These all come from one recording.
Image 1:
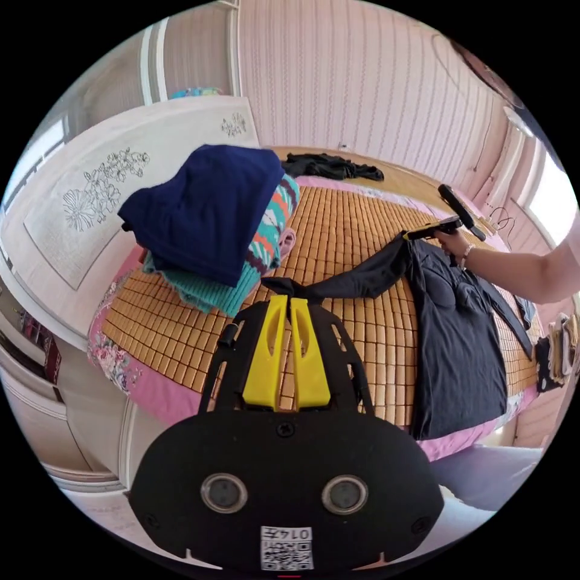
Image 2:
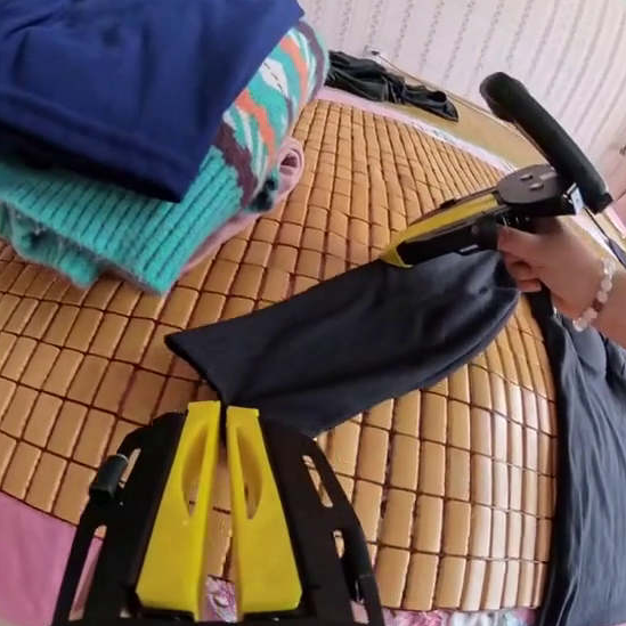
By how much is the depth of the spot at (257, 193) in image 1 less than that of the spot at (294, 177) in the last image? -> 103 millimeters
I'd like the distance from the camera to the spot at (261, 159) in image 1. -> ~271 millimeters
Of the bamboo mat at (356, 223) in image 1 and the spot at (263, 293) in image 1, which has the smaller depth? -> the spot at (263, 293) in image 1
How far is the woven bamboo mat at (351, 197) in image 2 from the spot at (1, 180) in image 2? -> ~352 millimeters
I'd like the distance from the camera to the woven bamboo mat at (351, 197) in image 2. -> ~396 millimeters
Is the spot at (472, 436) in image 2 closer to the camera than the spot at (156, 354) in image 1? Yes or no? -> yes
